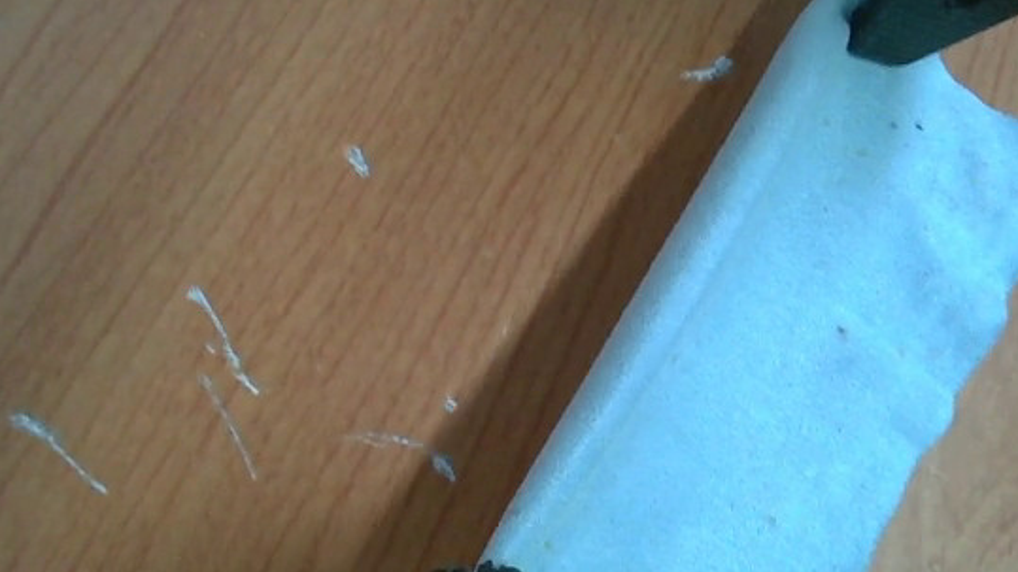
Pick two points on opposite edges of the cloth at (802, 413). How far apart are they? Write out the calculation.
Real size ~ 5.2 cm
Edge pixels: (625, 312), (909, 474)
Size in pixels = sqrt((909 - 625)**2 + (474 - 312)**2) = 327 px
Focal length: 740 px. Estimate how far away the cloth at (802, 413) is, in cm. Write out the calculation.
Distance = focal length * real size / size in pixels = 740 * 5.2 / 327 = 11.8 cm
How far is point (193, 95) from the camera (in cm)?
12.6
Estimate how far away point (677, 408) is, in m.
0.113
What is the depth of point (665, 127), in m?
0.135
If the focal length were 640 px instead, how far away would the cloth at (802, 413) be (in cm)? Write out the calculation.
Distance = focal length * real size / size in pixels = 640 * 5.2 / 327 = 10.2 cm
